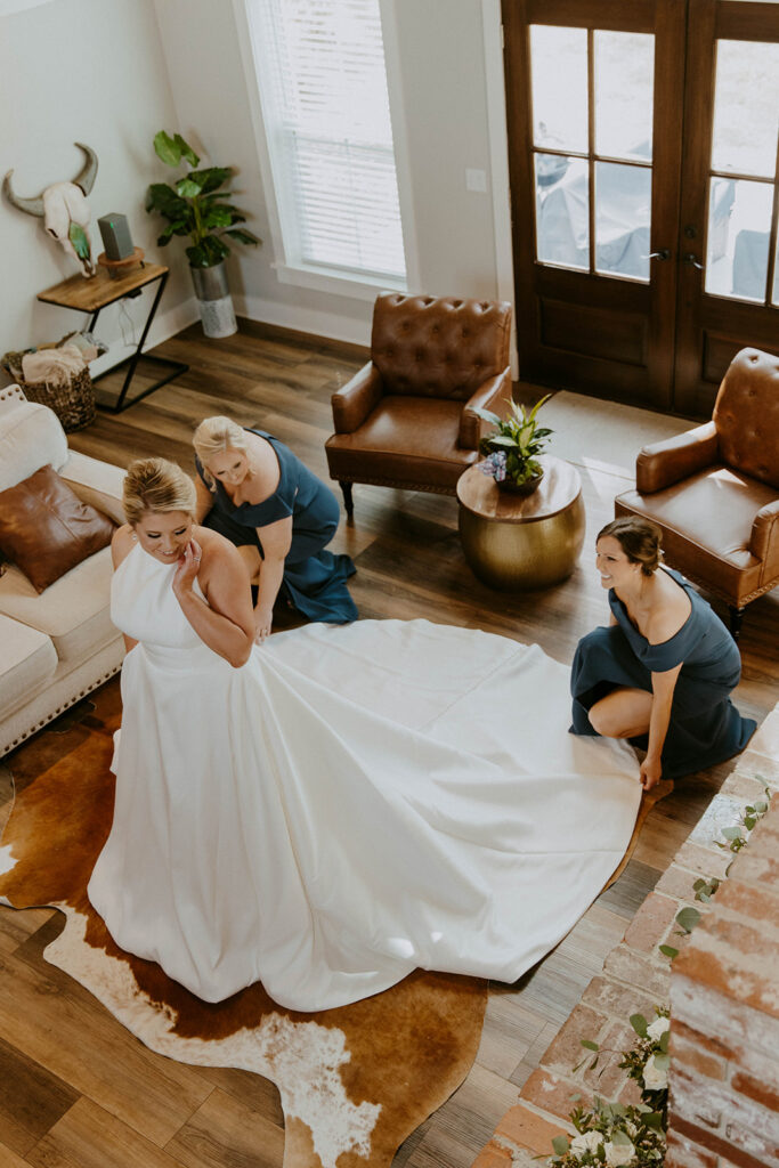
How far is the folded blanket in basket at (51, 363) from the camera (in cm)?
609.4
